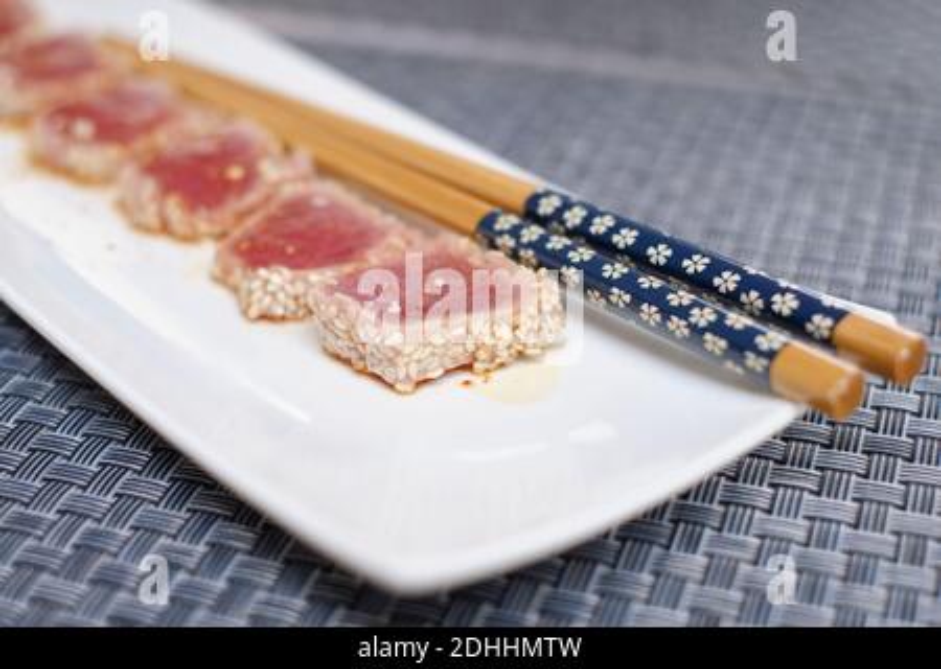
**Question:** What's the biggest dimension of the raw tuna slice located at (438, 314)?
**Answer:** About 0.045 m.

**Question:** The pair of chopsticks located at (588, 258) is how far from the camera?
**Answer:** Its depth is about 0.339 m.

